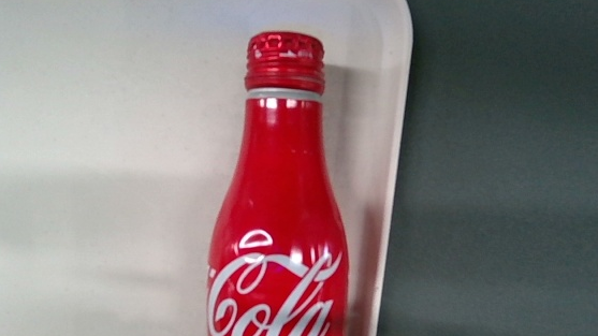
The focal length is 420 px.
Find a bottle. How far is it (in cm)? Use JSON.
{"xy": [278, 275], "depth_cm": 13.6}
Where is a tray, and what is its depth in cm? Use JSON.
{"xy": [87, 114], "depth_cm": 18.1}
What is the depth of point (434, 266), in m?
0.185
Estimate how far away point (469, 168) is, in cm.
17.9
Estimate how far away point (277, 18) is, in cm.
17.3
